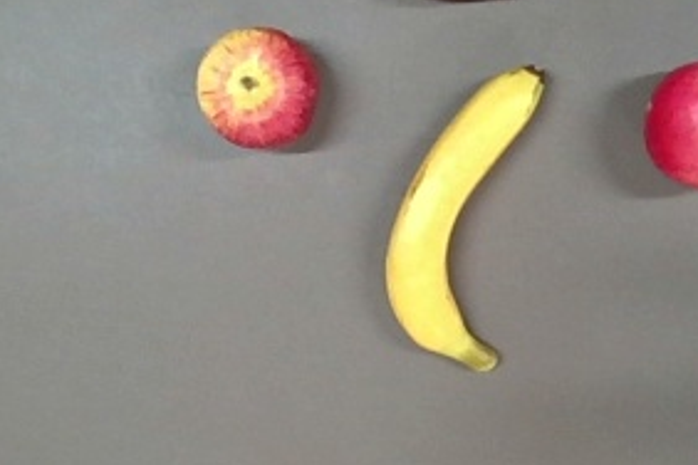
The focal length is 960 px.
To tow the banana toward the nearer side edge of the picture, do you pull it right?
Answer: yes
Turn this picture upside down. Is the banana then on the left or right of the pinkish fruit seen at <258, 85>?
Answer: left
